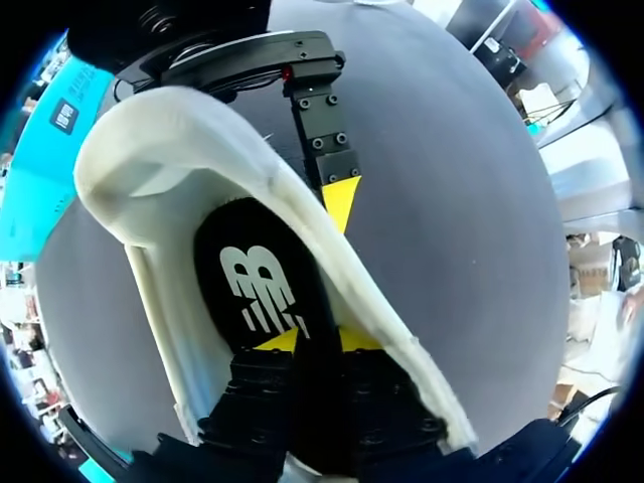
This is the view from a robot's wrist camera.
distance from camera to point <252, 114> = 14.6 centimetres
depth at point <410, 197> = 14.7 centimetres
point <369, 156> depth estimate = 14.8 centimetres
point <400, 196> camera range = 14.7 centimetres
